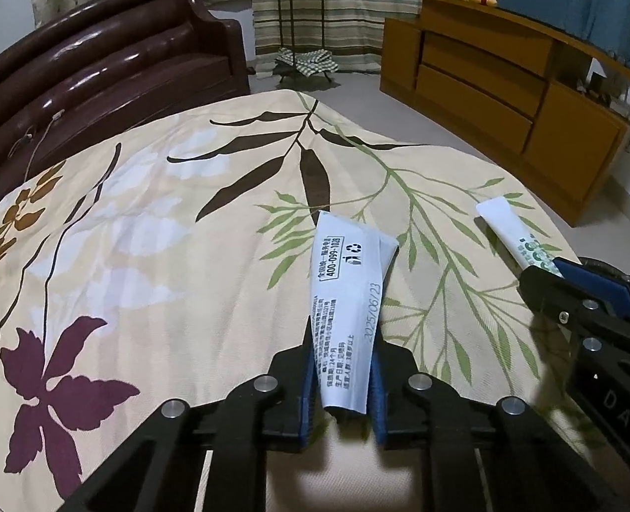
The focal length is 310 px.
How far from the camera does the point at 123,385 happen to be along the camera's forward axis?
111 millimetres

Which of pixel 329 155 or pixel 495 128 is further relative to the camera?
pixel 495 128

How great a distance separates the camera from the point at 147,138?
0.286 m

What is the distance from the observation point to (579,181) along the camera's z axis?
0.789 metres

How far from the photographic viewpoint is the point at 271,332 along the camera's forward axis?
5.07 inches

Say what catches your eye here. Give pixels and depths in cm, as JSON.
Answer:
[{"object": "leaf-patterned cream bedspread", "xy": [149, 222], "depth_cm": 17.4}, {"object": "pale blue-white printed sachet", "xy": [348, 308], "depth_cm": 10.0}]

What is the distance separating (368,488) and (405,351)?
2.18 inches

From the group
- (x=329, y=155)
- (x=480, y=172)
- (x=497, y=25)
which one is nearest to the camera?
(x=480, y=172)

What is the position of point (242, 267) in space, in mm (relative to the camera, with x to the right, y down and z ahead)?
(-37, 6, 151)

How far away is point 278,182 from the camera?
19.7cm

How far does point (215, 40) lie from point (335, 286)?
1830mm

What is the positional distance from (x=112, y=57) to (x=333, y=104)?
55.91 inches

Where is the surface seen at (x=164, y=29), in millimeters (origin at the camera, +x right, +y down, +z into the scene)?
(-1006, -1424, 1374)

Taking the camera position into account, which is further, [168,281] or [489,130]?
[489,130]

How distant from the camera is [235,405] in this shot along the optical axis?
2.78 inches

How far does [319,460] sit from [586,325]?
0.347 feet

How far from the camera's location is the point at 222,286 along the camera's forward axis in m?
0.145

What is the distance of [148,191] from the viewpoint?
0.216 meters
